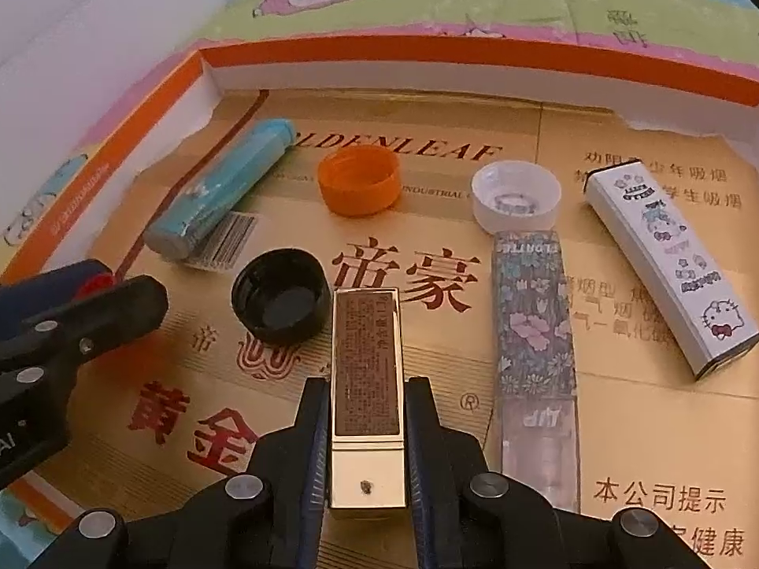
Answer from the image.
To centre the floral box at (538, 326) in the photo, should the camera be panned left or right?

right

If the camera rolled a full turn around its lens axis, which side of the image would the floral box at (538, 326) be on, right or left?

right

